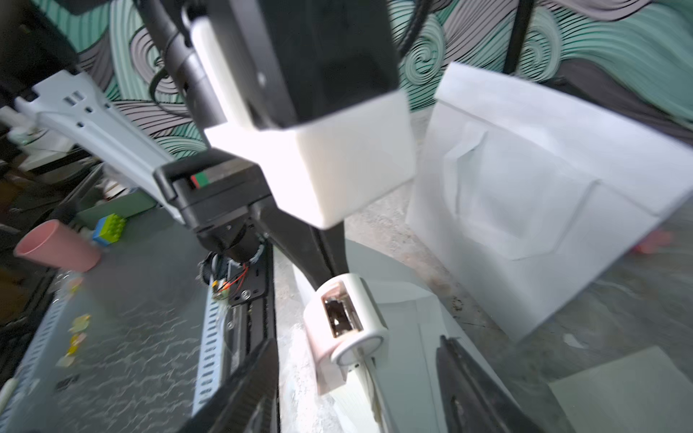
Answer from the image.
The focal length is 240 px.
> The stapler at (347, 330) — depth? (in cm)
Roughly 10.3 centimeters.
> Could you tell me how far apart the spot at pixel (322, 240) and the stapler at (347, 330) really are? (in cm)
Roughly 4.8 centimeters.
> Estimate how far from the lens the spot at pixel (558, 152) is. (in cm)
Roughly 22.3 centimeters.
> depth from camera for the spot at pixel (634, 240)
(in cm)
Roughly 19.0 centimeters.
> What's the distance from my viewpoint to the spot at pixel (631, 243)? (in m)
Roughly 0.192 meters.
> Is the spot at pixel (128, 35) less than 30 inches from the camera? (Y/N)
Y.
